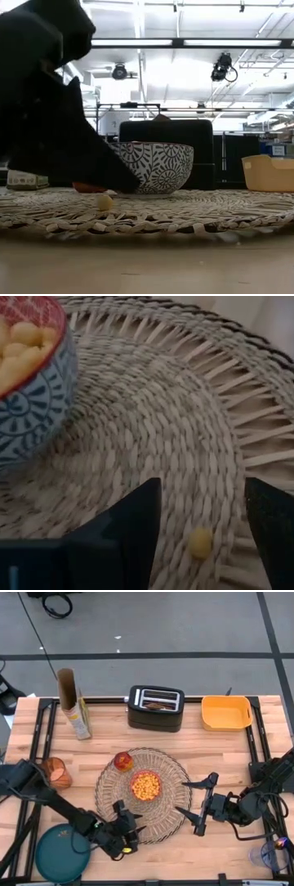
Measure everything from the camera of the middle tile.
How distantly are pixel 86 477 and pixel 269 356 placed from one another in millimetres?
151

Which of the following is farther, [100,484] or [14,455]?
[100,484]

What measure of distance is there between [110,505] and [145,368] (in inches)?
4.24

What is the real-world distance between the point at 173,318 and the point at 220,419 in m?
0.123

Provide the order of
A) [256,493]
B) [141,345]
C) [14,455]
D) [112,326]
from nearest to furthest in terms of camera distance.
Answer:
[256,493]
[14,455]
[141,345]
[112,326]

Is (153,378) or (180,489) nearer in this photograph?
(180,489)

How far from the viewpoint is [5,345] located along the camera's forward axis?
0.129 m

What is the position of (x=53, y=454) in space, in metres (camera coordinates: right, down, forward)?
(-0.052, 0.006, 0.157)

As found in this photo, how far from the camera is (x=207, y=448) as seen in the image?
14.7cm

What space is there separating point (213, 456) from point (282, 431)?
0.043 m

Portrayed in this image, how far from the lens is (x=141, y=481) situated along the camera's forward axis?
140mm

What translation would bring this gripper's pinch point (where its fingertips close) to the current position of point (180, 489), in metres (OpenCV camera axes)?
(-0.007, 0.004, 0.029)

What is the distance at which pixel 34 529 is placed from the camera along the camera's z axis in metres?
0.131

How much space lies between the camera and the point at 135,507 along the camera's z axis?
7.7 centimetres

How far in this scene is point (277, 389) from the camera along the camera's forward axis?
164 millimetres

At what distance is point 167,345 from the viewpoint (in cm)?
21.2

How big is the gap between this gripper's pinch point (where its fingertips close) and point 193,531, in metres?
0.026

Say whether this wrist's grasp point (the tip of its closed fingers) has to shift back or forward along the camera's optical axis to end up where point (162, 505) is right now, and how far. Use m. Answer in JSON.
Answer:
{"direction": "forward", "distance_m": 0.024}

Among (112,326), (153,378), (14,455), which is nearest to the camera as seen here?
(14,455)

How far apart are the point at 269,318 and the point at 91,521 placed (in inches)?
9.70

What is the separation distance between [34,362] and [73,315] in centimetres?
16.6

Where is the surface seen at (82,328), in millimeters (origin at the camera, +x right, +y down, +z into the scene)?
(-56, -101, 243)

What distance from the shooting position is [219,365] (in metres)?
0.189

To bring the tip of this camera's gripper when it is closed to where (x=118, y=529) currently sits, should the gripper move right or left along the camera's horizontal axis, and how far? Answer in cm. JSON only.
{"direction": "left", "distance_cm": 3.1}

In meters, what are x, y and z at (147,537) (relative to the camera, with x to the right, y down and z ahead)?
(0.000, 0.029, 0.082)

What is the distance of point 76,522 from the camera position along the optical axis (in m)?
0.131
